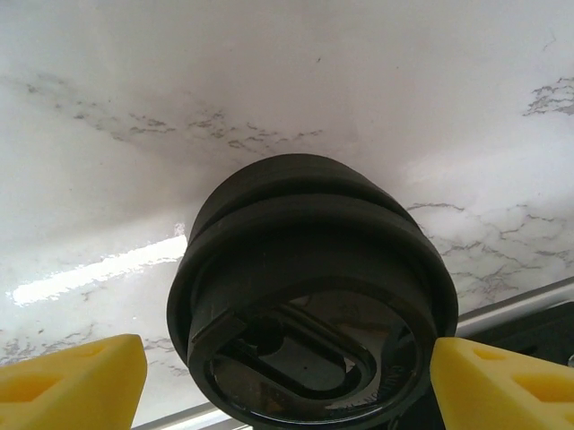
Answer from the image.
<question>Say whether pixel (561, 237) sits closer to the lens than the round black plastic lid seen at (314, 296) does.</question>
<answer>No.</answer>
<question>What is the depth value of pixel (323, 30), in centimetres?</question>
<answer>12.6 cm.</answer>
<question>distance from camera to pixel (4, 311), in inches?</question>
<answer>The depth is 5.5 in.</answer>
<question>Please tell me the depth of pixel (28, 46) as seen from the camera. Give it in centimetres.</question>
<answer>Approximately 11.1 cm.</answer>
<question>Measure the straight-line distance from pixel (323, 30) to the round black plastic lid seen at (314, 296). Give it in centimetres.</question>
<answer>They're about 9.7 cm apart.</answer>
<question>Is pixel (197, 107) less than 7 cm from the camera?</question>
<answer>No.</answer>
